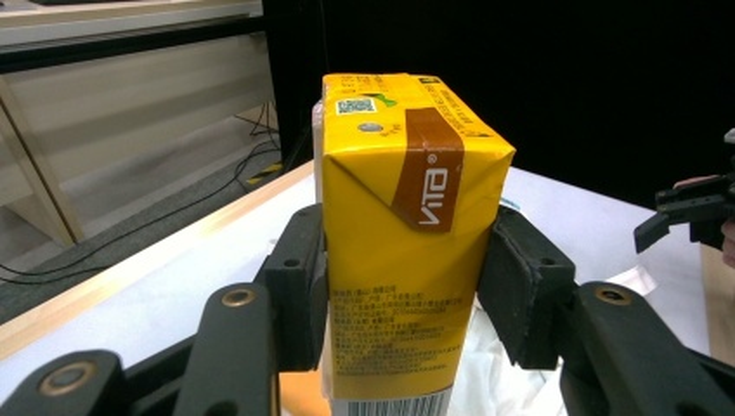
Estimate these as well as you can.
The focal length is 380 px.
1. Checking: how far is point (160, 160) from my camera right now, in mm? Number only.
1892
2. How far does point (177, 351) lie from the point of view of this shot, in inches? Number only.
2.5
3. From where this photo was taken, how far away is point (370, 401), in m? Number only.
0.116
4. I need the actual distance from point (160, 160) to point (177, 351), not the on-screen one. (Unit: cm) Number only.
210.8
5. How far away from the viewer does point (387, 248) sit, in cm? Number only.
8.5
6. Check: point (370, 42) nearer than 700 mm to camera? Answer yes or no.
no
